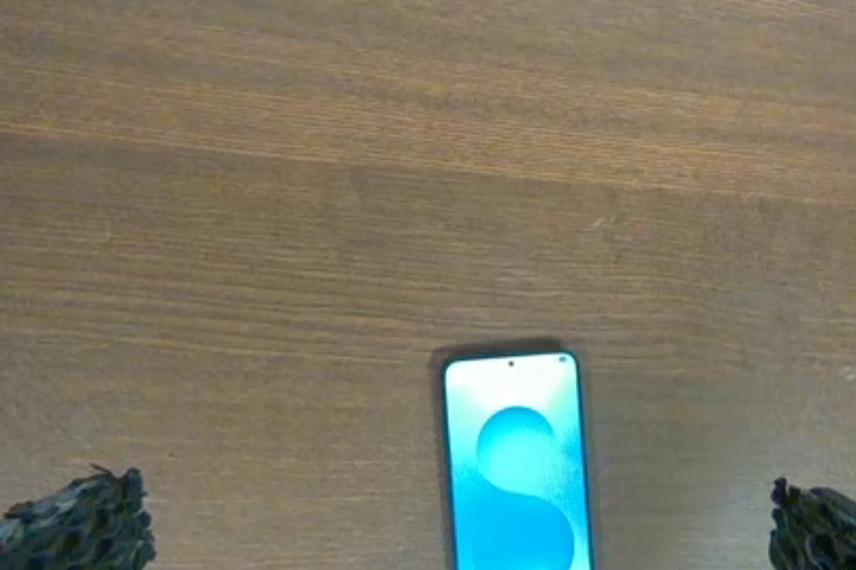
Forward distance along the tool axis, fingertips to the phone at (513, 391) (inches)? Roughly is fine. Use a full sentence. The along-axis distance from the fingertips to the phone at (513, 391) works out to 9 in.
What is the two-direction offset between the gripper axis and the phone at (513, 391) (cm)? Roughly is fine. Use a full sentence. In the gripper's frame, pointing the fingers straight at the phone at (513, 391) calls for a shift of 2 cm right and 15 cm down.
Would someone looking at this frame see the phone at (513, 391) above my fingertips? Yes.
